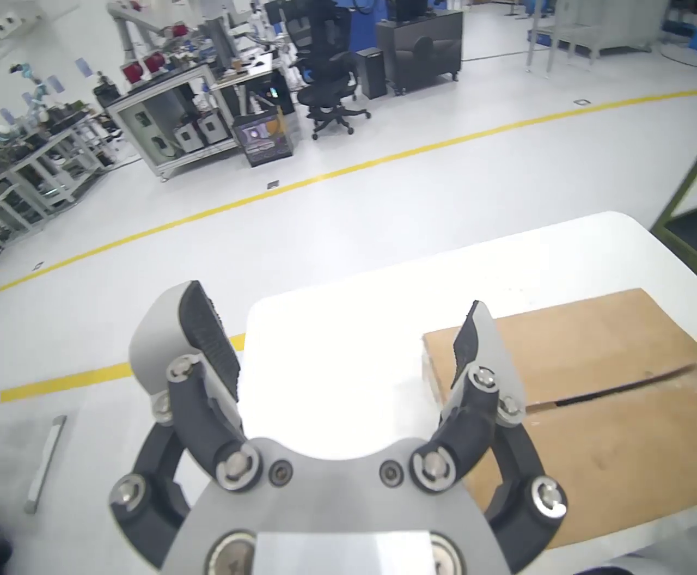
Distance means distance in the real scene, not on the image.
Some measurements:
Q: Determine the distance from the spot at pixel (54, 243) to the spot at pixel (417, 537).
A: 429 cm.
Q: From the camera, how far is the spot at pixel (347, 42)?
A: 244 cm.
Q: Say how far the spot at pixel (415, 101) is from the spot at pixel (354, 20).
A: 153 cm.
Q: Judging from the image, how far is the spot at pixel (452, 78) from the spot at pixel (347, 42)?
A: 139 cm.
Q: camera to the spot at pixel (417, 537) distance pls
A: 5 cm.
